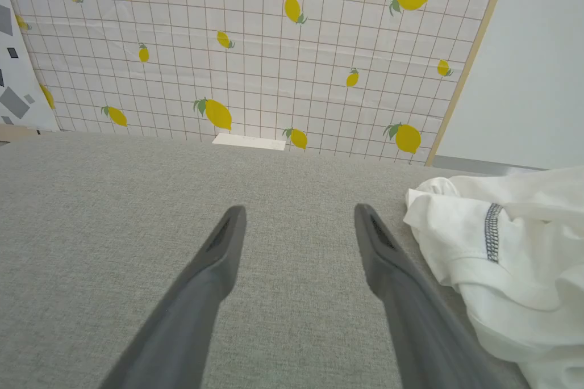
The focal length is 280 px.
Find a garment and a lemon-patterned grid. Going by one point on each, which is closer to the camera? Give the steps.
Garment: pixel (534, 239), depth ≈ 17.6 cm
Lemon-patterned grid: pixel (252, 60), depth ≈ 78.1 cm
Compare the depths: 17.6 < 78.1
Closer to the camera: garment
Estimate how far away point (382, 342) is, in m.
0.174
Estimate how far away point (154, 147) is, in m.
0.368
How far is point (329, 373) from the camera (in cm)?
15.8
